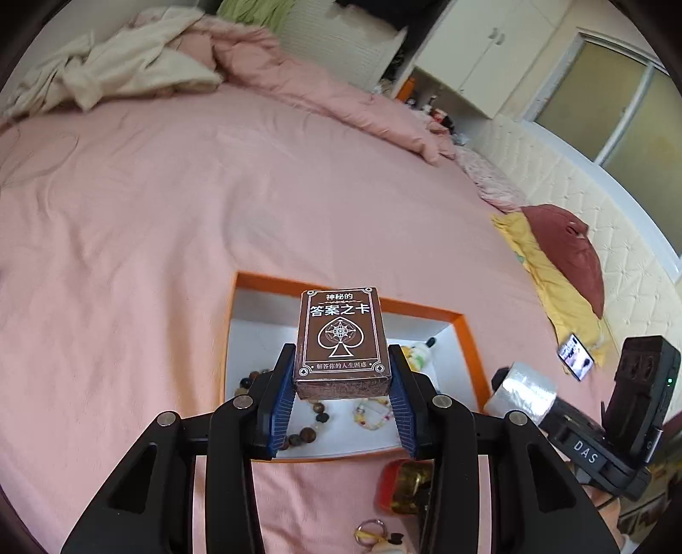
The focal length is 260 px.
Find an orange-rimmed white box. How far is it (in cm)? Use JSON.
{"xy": [264, 314], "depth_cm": 21.9}
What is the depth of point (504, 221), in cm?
74.5
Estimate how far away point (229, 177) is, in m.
0.317
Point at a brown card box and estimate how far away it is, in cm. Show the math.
Position in the image: (342, 353)
Endpoints: (297, 346), (385, 341)
Size in the image = sqrt((385 - 297)^2 + (346 - 341)^2) = 88 px
Physical size ≈ 3.7 cm
Distance from the camera = focal length * physical size / size in the image = 260 * 3.7 / 88 = 10.9 cm
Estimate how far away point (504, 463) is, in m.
0.050
